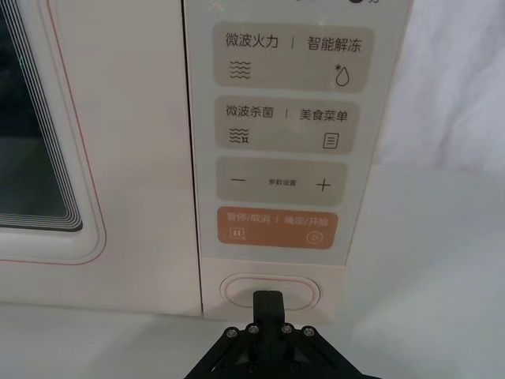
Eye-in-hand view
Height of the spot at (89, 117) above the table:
0.139m
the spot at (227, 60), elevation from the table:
0.165m
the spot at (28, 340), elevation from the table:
0.000m
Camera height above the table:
0.185m
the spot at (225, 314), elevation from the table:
0.019m
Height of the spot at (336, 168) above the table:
0.123m
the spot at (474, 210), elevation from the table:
0.000m
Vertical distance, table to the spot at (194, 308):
0.021m
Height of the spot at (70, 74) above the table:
0.156m
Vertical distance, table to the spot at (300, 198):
0.107m
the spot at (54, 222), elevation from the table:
0.076m
